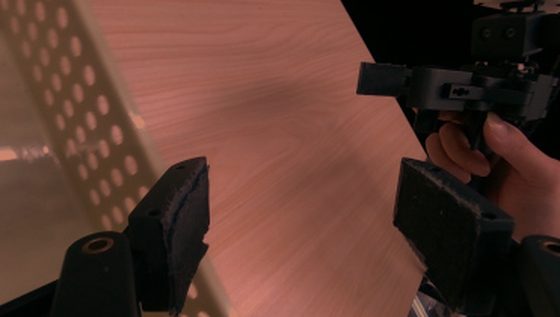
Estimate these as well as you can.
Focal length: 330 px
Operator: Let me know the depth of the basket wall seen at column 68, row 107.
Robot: about 6.5 in
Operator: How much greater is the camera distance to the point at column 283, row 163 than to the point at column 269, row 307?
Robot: about 2.8 in
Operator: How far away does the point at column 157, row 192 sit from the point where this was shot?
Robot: about 3.1 in
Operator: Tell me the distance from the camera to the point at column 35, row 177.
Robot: about 6.9 in
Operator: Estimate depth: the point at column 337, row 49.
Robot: about 19.6 in
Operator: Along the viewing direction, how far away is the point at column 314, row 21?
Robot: about 18.8 in
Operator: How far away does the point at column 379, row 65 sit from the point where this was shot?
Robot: about 9.4 in
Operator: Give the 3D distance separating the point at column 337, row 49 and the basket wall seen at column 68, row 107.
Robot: about 16.2 in
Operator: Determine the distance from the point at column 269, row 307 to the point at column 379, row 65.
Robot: about 7.8 in
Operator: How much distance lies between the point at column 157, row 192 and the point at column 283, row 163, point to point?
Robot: about 9.5 in
